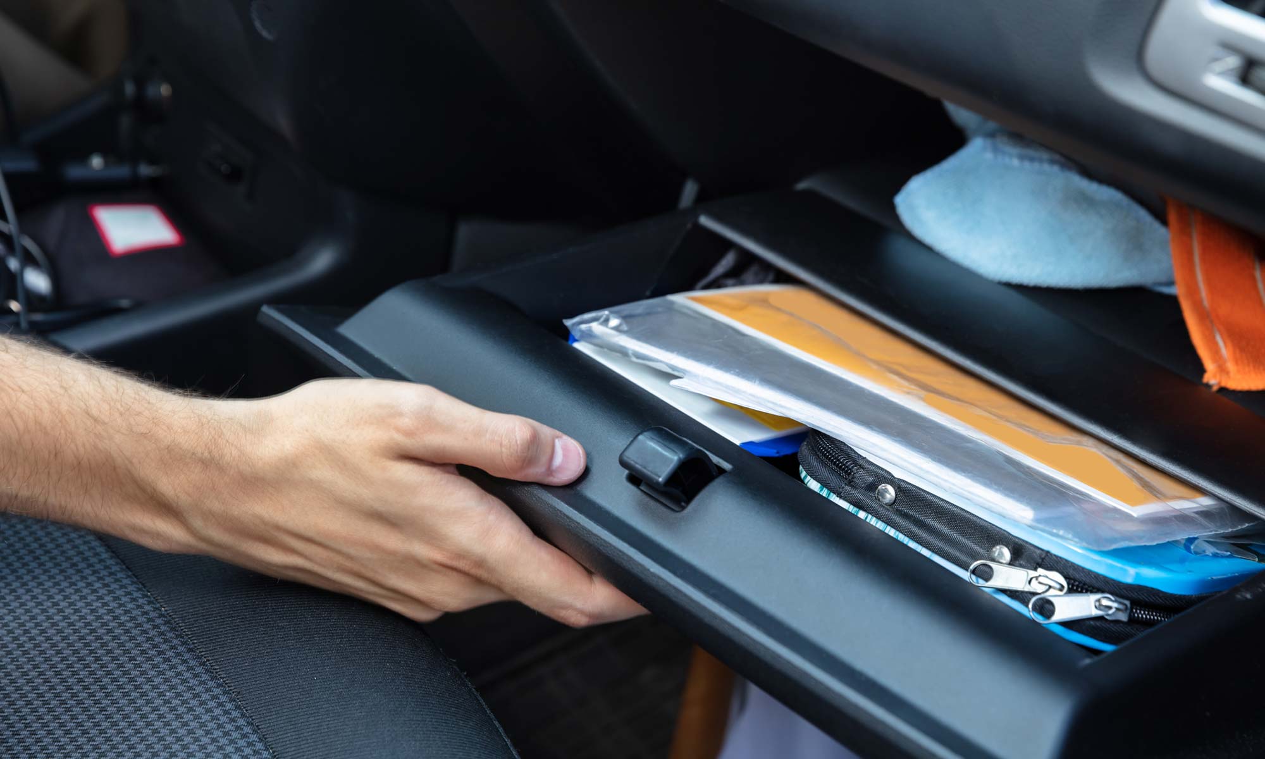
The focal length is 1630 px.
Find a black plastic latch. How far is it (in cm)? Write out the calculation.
Position in the image: (668, 467)
Endpoints: (625, 448), (706, 483)
Apparent size = √((706 − 625)² + (483 − 448)²) = 88 px
Real size ≈ 3.4 cm
Depth = focal length × real size ÷ apparent size = 1630 × 3.4 ÷ 88 = 63.0 cm
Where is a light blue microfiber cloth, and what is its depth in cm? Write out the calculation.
Position in the image: (1032, 216)
Endpoints: (913, 178), (1171, 262)
Apparent size = √((1171 − 913)² + (262 − 178)²) = 271 px
Real size ≈ 13.6 cm
Depth = focal length × real size ÷ apparent size = 1630 × 13.6 ÷ 271 = 81.8 cm
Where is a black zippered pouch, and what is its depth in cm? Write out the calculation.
Position in the image: (985, 549)
Endpoints: (799, 458), (1152, 625)
Apparent size = √((1152 − 799)² + (625 − 458)²) = 391 px
Real size ≈ 14.7 cm
Depth = focal length × real size ÷ apparent size = 1630 × 14.7 ÷ 391 = 61.3 cm
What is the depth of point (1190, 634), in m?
0.58
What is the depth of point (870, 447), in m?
0.63
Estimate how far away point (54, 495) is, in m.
0.72
